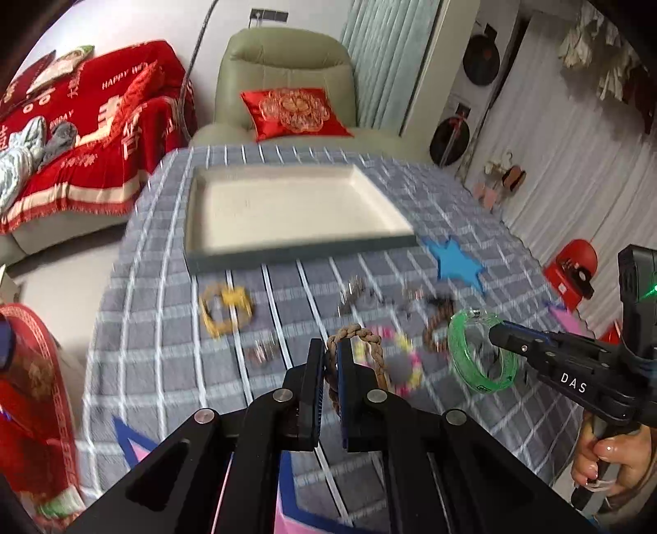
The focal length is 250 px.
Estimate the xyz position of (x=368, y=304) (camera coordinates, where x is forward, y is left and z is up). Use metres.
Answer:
(0.264, -0.039, -0.025)

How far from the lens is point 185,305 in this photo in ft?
0.710

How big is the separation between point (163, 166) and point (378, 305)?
472 millimetres

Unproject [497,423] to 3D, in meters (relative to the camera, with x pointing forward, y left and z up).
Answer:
(0.190, -0.172, -0.148)

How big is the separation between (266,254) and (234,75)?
3.999 feet

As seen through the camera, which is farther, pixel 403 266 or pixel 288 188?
pixel 288 188

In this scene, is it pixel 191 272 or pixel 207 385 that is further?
pixel 191 272

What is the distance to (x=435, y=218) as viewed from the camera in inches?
17.16

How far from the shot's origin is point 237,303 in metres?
0.227

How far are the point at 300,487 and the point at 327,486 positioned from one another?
1.9 cm

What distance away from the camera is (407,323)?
0.259 meters

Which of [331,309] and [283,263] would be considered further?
[283,263]

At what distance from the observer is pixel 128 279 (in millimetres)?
213

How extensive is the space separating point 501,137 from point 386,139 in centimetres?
173.2

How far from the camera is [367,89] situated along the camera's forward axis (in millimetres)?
1161

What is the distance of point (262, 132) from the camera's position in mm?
846

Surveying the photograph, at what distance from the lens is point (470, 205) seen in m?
0.547
